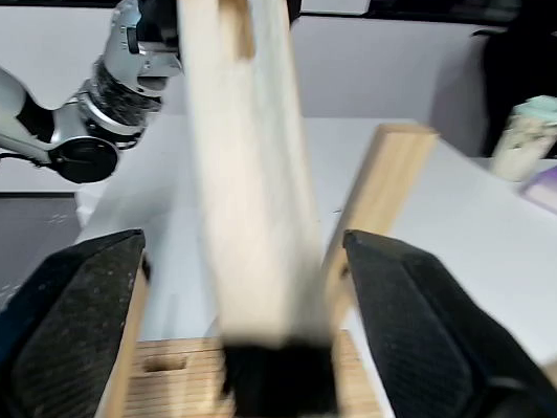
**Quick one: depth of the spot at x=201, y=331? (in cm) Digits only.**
32.9

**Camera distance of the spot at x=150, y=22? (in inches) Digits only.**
7.0

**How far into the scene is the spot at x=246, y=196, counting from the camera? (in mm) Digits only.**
103

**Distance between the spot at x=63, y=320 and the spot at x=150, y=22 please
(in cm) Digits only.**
17.5

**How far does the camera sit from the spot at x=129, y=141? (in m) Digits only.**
0.346

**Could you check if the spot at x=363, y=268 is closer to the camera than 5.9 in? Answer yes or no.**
yes

